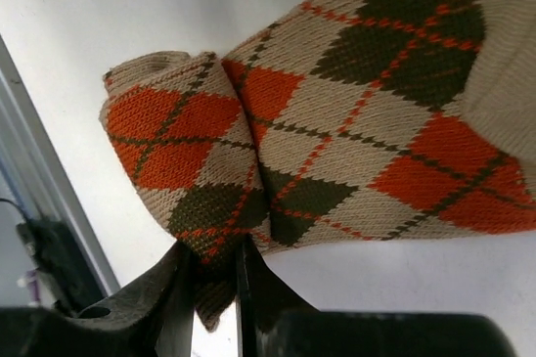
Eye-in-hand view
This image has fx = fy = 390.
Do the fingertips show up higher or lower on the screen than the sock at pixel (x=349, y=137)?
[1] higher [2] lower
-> [2] lower
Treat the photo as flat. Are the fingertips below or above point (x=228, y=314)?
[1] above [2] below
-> [1] above
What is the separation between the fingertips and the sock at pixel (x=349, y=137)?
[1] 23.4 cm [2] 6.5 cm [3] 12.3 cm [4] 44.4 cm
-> [2] 6.5 cm
